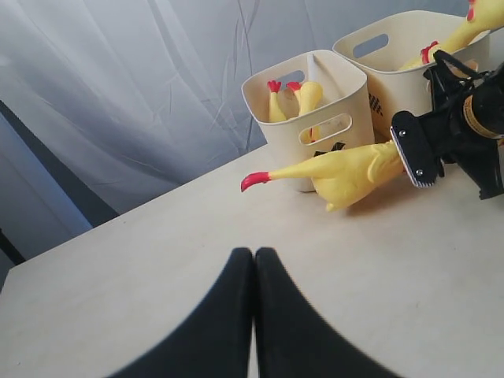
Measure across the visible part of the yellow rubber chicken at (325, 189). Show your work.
Real span ≈ 8.0 cm
Opposite edges: (316, 157), (331, 210)
Span in pixels = √((331 - 316)² + (210 - 157)²) = 55 px
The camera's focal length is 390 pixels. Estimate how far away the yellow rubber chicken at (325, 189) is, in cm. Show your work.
Depth = focal length · real span / span in pixels = 390 · 8.0 / 55 = 56.7 cm
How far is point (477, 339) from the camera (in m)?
0.375
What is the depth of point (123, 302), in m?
0.587
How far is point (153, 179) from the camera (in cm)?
105.1
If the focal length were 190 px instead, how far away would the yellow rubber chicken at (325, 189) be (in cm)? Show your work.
Depth = focal length · real span / span in pixels = 190 · 8.0 / 55 = 27.6 cm
